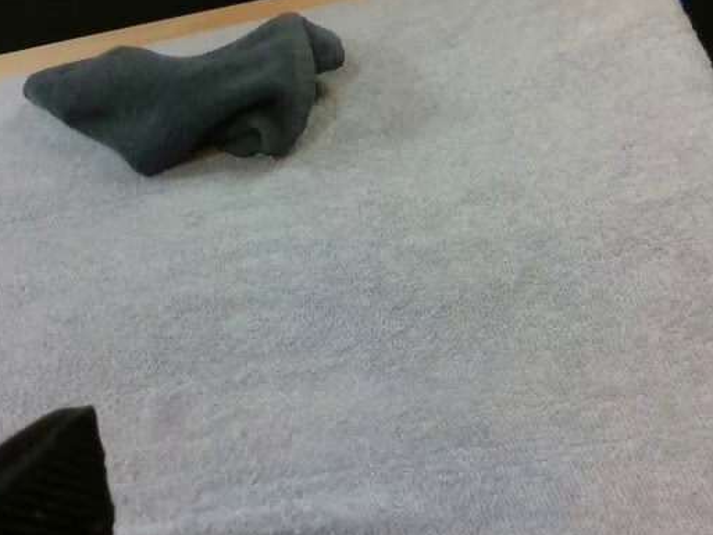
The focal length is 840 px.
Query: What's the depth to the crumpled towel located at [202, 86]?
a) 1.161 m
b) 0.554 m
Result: b
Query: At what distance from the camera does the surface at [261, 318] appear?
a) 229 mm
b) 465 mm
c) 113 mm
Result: b
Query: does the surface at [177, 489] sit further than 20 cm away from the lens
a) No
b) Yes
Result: b
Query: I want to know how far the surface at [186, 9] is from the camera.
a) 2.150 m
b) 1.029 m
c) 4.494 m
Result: b
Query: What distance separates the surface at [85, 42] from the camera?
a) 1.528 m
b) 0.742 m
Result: b
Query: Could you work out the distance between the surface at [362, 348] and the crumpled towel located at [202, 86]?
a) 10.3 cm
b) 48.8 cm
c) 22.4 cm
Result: c
